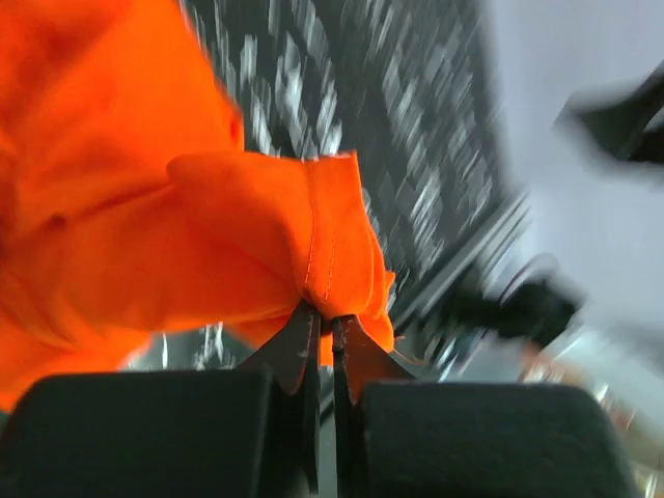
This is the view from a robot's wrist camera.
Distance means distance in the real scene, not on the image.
> Compute the norm of the vector from pixel (398, 66) to pixel (252, 18).
19.6 centimetres
> what is distance of pixel (252, 18) to the camera
30.8 centimetres
> What's the z-distance of pixel (453, 81) from the camera?
54.0 centimetres
> Compute the depth of pixel (398, 66) in camera coordinates.
44.8 centimetres
> How far are pixel (195, 241) and pixel (324, 330) from each other?
7.8 centimetres
